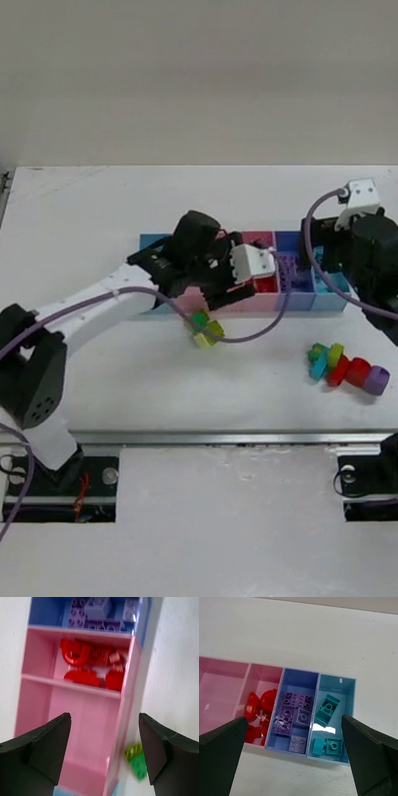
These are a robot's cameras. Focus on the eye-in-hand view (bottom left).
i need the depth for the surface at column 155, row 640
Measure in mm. 250
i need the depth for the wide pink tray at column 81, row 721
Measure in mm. 297
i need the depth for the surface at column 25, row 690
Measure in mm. 266
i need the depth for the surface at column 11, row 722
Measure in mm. 362
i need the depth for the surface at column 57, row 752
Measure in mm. 116
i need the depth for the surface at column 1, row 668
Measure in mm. 369
